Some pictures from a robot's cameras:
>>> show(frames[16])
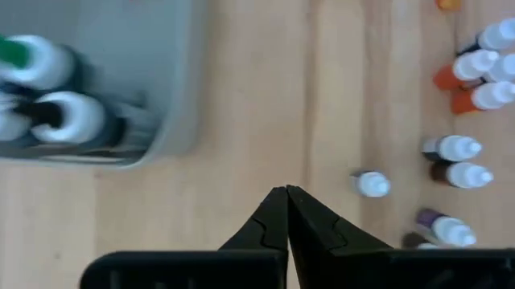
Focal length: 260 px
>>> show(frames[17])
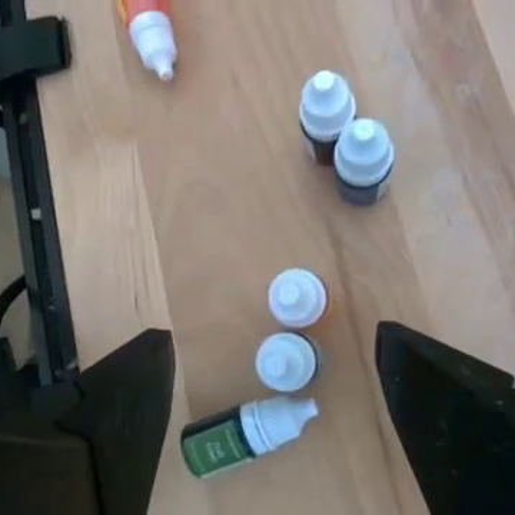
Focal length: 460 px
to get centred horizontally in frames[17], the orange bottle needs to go right.
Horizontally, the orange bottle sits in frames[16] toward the right.
